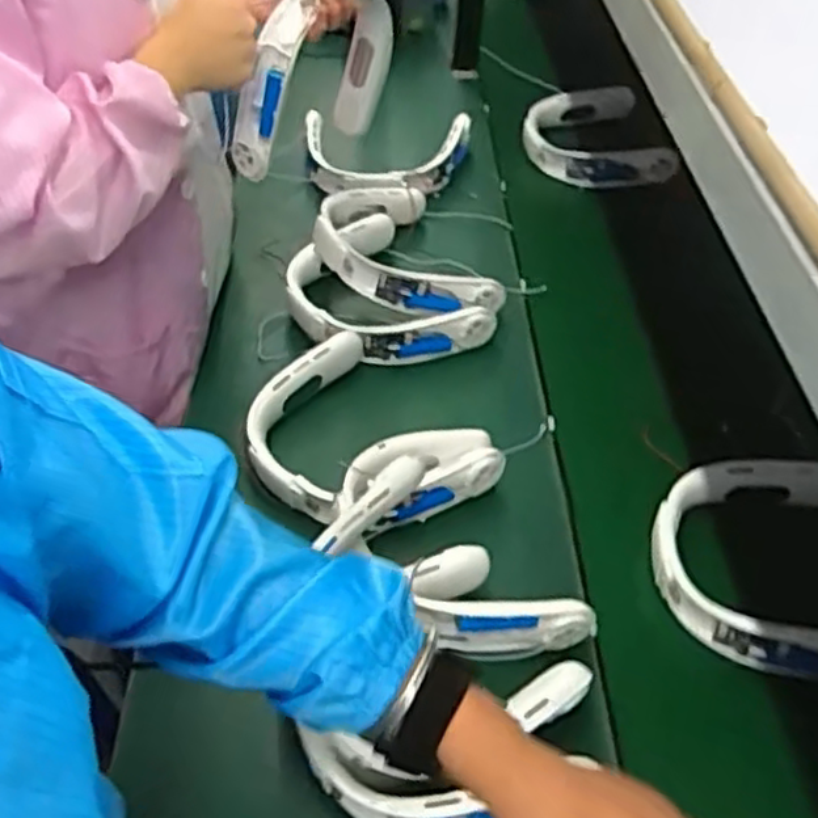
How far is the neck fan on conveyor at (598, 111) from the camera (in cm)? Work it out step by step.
Endpoints: (524, 151), (674, 151)
Real size ≈ 22.9 cm
Size in pixels = 674 - 524 = 150 px
Focal length ≈ 870 px
Depth = focal length × real size / size in pixels = 870 × 22.9 / 150 = 132.8 cm
